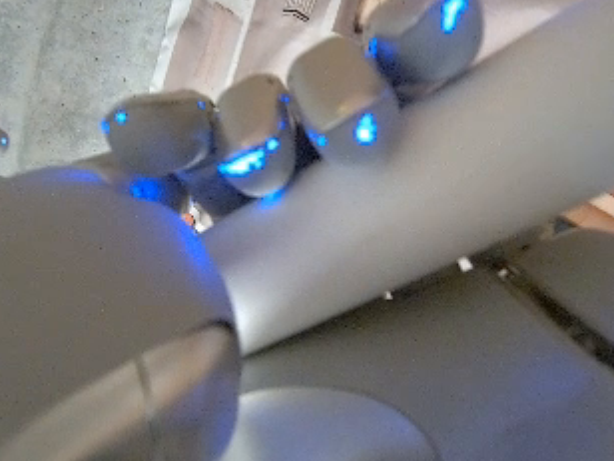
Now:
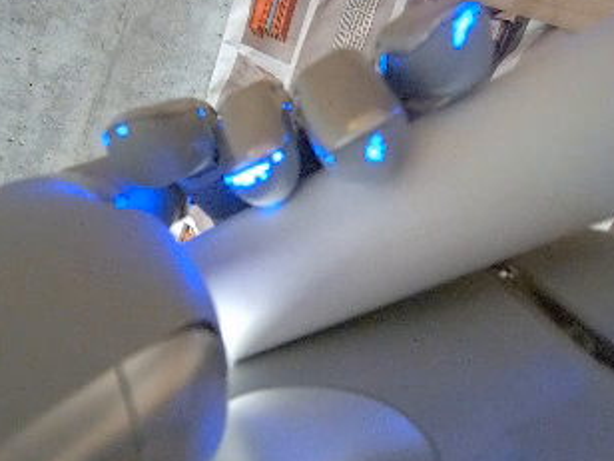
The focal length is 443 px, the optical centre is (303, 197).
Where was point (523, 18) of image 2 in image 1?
out of view
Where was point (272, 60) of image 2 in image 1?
out of view
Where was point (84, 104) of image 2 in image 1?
[32, 46]
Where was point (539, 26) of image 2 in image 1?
out of view
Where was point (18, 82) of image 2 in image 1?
out of view
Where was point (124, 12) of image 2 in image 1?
out of view
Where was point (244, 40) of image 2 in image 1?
out of view
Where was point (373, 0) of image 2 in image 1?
out of view
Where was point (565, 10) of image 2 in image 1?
out of view
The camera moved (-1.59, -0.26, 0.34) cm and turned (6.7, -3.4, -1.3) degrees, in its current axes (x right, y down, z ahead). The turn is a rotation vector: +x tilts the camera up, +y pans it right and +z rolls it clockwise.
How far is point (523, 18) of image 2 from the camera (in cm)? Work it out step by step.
Match in image 1: out of view, so can't triangulate
Estimated depth ≈ 49.1 cm
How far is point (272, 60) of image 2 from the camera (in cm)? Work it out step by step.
Match in image 1: out of view, so can't triangulate
Estimated depth ≈ 80.0 cm
